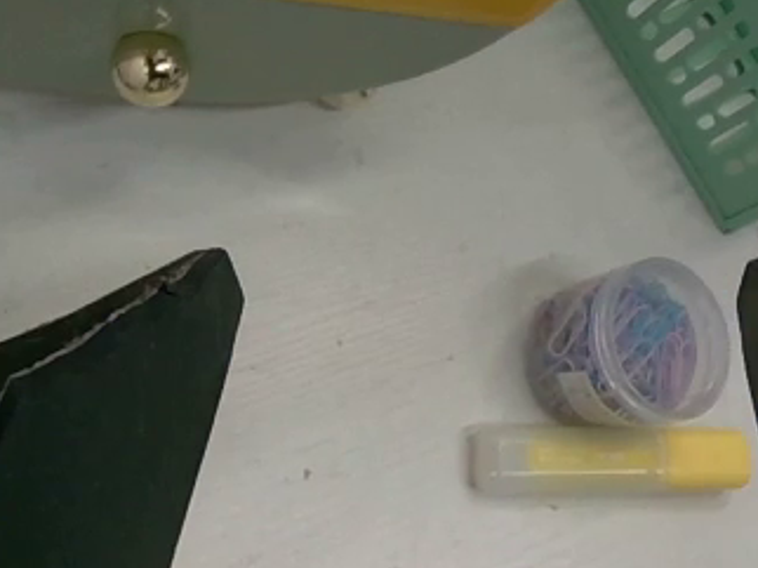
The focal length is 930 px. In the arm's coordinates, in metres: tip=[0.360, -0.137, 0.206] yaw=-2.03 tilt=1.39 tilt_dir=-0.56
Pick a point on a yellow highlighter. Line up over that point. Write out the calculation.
Yellow highlighter: at (610, 456)
Spot straight below the gripper: (225, 460)
Offset right in the picture ~ 0.139 m
Offset up in the picture ~ 0.012 m
Picture right, in the arm's axes = (cos(yaw), sin(yaw)) = (cos(-2.03), sin(-2.03)) = (-0.443, -0.896)
Picture up, in the arm's axes = (-sin(yaw), cos(yaw)) = (0.896, -0.443)
Move = offset right * picture right + offset up * picture up = 0.139 * (-0.443, -0.896) + 0.012 * (0.896, -0.443) = (-0.051, -0.130) m
Goal = tip + move = (0.360, -0.137) + (-0.051, -0.130) = (0.309, -0.267) m
Distance to move = sqrt((-0.051)**2 + (-0.130)**2) = 0.140 m
Lined up to begin with (within 0.02 m)? 0.140 >= 0.02, so no
